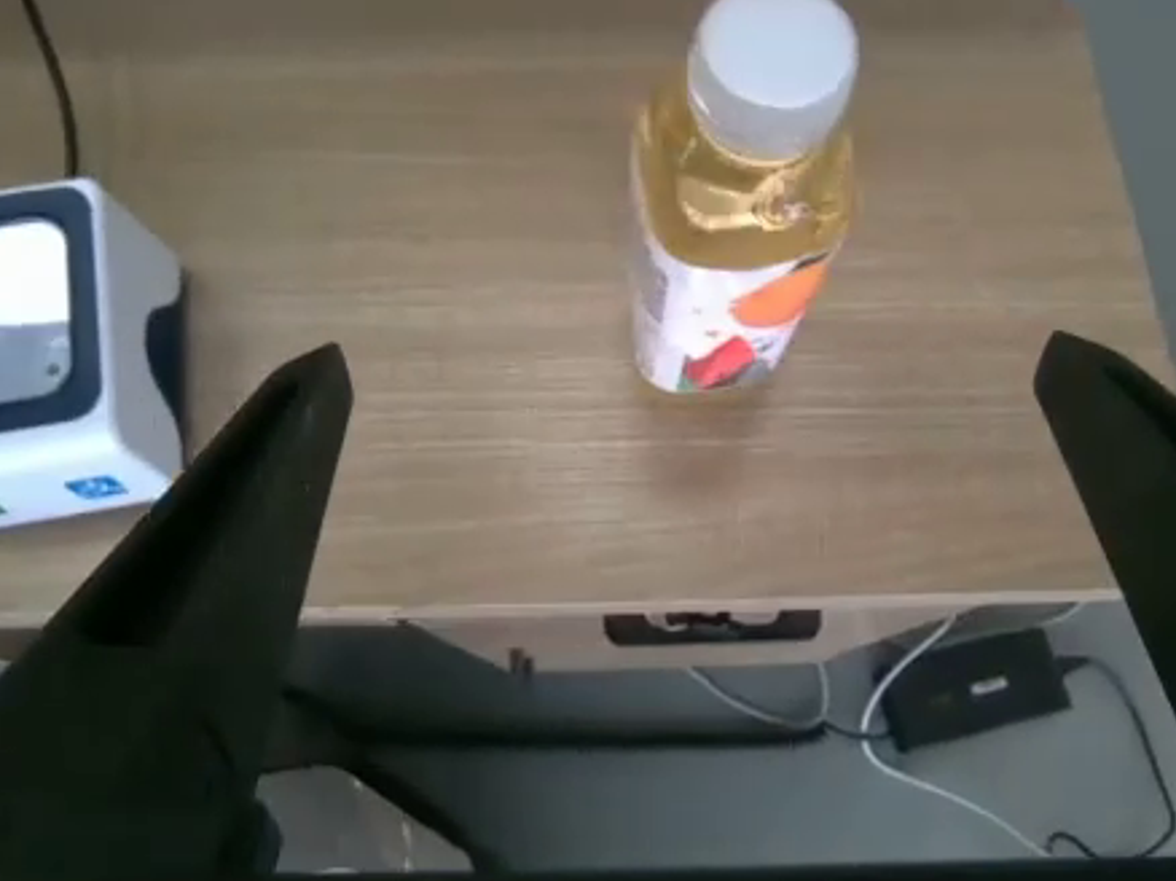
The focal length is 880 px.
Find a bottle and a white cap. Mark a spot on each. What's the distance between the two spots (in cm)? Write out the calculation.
Bottle: at (739, 159), depth ≈ 22.6 cm
White cap: at (774, 38), depth ≈ 20.6 cm
Gap across the image ≈ 2.3 cm
Depth gap = 22.6 - 20.6 = 2.0 cm
Distance = sqrt(gap across the image^2 + depth gap^2) = sqrt(2.3^2 + 2.0^2) = 3.0 cm
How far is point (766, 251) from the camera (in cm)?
24.9
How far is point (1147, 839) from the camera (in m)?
0.984
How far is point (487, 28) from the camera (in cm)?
43.9
